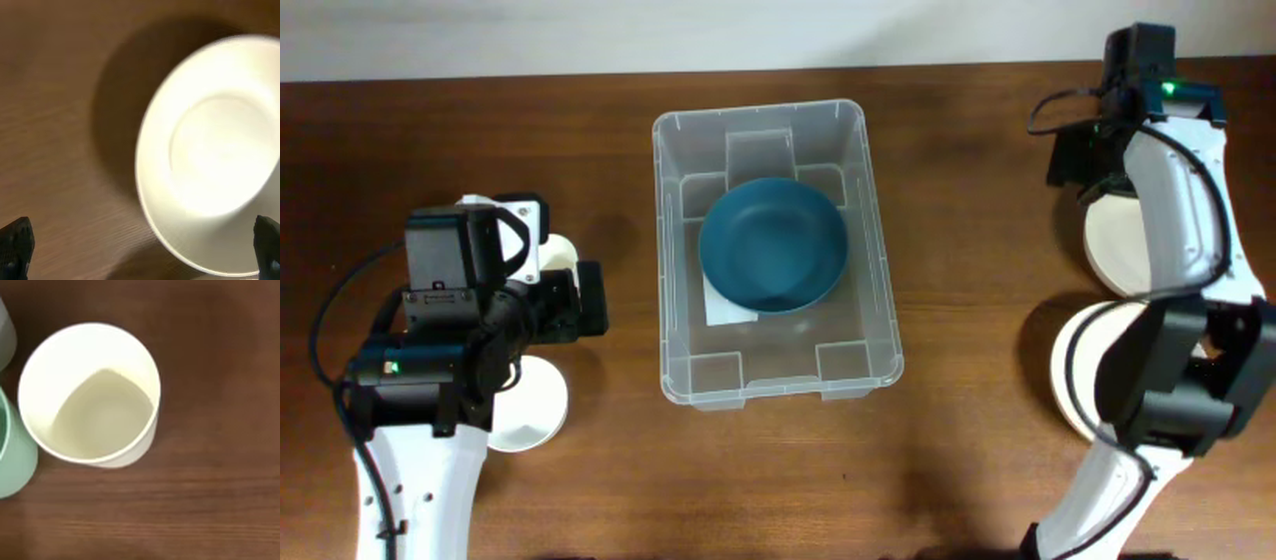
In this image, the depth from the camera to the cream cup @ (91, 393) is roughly 36 centimetres.
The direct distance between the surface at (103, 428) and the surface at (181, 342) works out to 8 centimetres.
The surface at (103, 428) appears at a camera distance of 36 centimetres.
